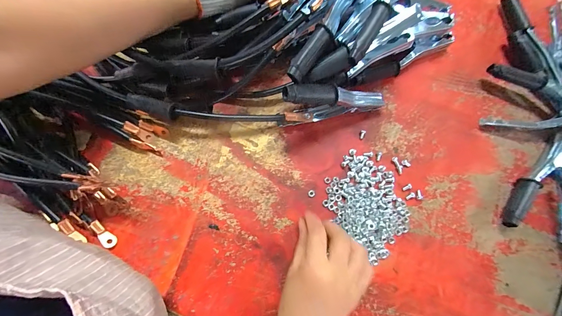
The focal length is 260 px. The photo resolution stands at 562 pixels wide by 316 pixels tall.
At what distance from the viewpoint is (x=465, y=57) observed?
0.361 metres

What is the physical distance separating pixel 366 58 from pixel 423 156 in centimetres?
14.5

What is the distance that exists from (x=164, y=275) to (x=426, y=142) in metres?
0.367

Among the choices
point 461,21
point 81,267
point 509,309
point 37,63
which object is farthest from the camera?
point 461,21

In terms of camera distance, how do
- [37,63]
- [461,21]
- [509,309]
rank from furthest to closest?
1. [461,21]
2. [509,309]
3. [37,63]

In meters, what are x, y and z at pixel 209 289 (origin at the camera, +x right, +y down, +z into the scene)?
(-0.085, 0.156, 0.306)

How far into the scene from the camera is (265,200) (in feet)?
1.069

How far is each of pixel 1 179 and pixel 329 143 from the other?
1.208 feet

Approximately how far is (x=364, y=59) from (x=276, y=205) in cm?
21.4

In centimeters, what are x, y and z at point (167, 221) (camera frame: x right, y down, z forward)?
(-14.1, 7.9, 32.2)

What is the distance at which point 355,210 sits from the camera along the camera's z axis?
316mm

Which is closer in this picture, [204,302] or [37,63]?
[37,63]

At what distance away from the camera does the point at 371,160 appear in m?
0.330

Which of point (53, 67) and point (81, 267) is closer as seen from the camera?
point (81, 267)

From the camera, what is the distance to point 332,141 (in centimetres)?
34.0

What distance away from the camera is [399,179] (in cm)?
32.7

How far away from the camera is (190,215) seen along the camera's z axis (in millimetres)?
322

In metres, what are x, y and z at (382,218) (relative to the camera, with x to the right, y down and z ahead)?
(0.123, 0.073, 0.313)

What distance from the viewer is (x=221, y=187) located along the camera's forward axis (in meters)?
0.330

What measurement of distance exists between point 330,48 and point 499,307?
1.157 feet

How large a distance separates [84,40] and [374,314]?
1.393ft

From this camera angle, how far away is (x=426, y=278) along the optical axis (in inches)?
12.09

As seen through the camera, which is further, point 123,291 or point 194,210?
point 194,210
